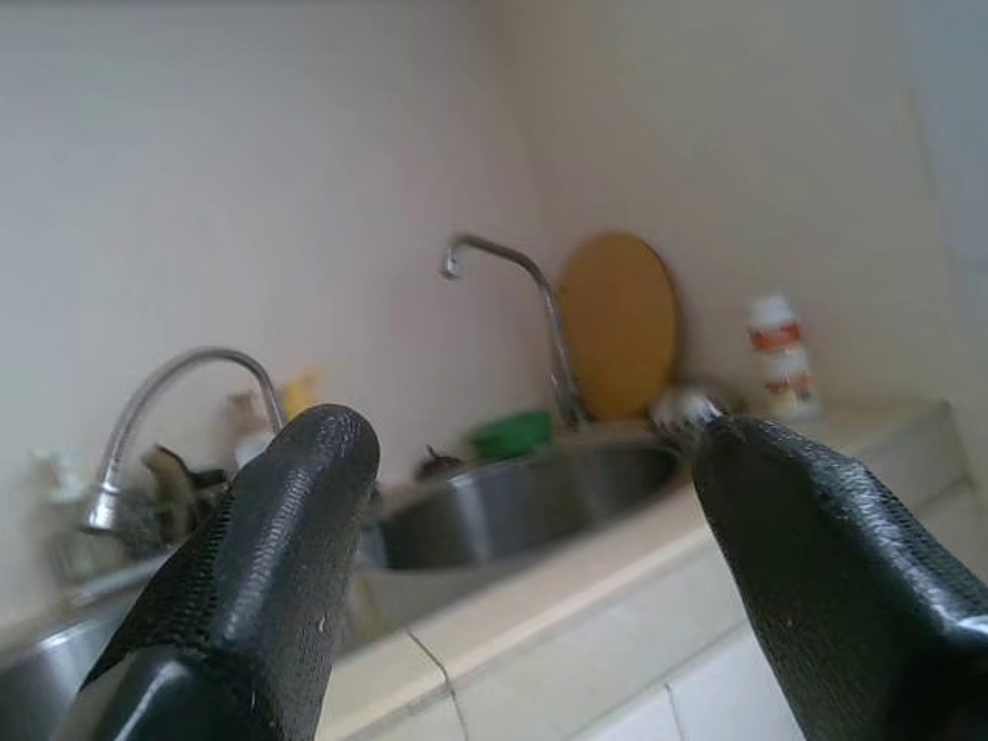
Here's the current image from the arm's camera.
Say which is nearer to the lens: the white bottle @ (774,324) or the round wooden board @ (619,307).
white bottle
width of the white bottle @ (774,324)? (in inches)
1.8
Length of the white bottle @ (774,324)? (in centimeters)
13.1
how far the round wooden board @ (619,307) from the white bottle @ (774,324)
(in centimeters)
25.7
